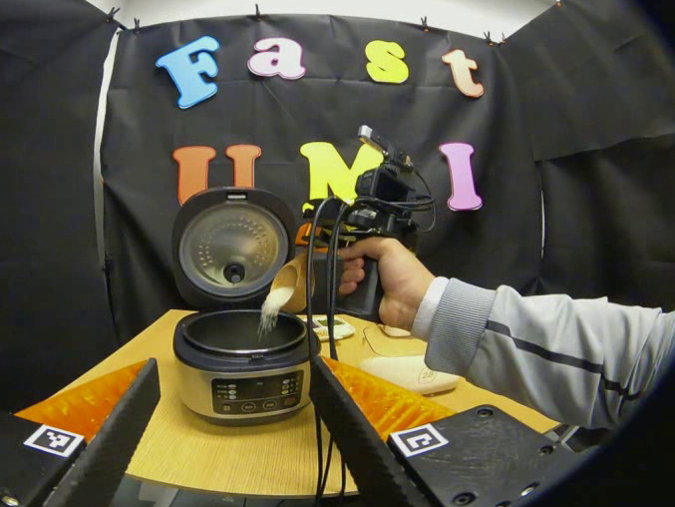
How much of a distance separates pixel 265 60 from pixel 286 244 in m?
0.884

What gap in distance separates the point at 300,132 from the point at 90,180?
0.748m

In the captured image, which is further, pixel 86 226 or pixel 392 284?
pixel 86 226

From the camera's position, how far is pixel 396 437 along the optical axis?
80mm

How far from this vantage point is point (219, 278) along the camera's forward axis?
543 millimetres

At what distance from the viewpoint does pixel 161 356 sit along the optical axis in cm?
56.8

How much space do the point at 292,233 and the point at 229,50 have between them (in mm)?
941

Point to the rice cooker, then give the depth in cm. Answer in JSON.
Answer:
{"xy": [242, 368], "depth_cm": 35.9}

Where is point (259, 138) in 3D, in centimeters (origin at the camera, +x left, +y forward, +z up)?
(24.7, 98.4, 44.1)

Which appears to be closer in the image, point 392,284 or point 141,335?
point 392,284

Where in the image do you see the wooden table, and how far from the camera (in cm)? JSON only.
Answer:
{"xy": [227, 463], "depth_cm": 30.4}

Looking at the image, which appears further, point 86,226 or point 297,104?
point 297,104

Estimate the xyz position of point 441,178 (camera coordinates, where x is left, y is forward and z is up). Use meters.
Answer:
(-0.391, 1.093, 0.293)

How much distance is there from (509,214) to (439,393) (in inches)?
33.54

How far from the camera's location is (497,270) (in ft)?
3.588

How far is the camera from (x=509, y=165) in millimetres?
1066

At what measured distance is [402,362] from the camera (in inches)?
22.91

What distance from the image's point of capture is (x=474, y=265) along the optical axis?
1103 mm

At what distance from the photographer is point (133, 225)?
900 millimetres

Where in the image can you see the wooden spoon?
(287, 287)
